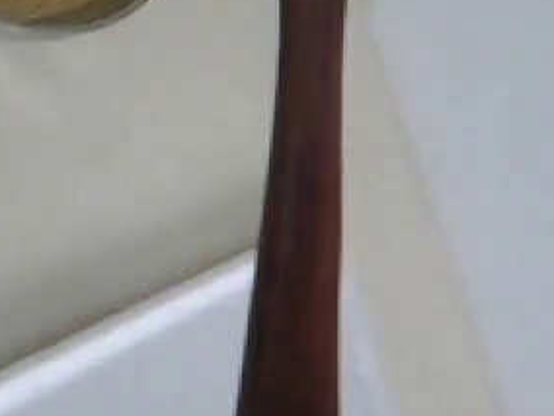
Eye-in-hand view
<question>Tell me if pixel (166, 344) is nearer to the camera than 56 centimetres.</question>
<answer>Yes</answer>
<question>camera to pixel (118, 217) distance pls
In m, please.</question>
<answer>0.416</answer>
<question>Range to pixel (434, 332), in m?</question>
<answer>0.563</answer>
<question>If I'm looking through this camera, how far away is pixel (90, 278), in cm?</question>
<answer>40.4</answer>
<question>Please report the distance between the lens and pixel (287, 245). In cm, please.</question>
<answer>10.9</answer>
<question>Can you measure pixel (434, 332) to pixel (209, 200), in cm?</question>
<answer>18.3</answer>
